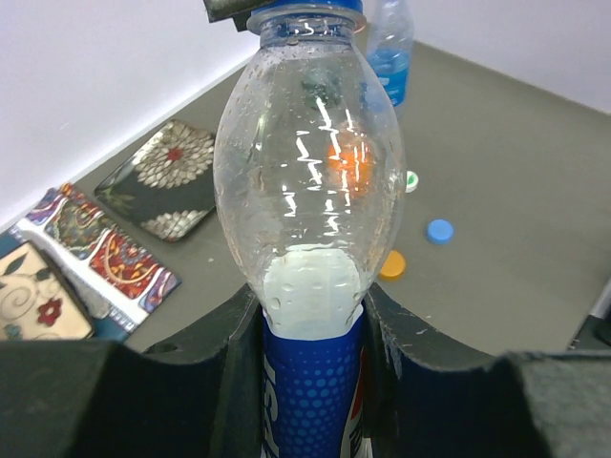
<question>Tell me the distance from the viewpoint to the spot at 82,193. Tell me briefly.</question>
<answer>Somewhere near 60 cm.</answer>
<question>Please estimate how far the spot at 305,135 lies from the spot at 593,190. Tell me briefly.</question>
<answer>roughly 58 cm</answer>
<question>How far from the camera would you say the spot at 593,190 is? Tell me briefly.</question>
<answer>Roughly 52 cm from the viewpoint.</answer>
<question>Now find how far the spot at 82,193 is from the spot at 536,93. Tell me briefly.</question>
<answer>78 cm</answer>
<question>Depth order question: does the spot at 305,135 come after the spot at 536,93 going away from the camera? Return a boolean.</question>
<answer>False</answer>
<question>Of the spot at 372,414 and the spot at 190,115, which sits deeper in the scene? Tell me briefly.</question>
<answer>the spot at 190,115</answer>
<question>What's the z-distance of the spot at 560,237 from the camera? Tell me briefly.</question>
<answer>Depth: 48 cm.</answer>
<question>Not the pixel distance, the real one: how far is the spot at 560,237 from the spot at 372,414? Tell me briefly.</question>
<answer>~50 cm</answer>
